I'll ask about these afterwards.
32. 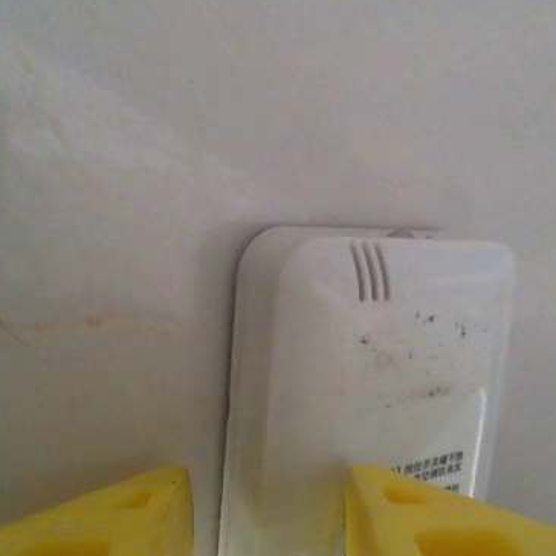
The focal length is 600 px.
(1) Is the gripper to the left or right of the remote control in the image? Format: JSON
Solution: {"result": "left"}
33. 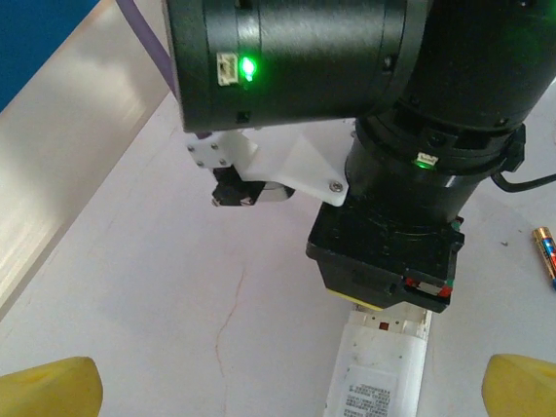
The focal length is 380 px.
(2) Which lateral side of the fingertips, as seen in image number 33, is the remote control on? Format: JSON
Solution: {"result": "right"}
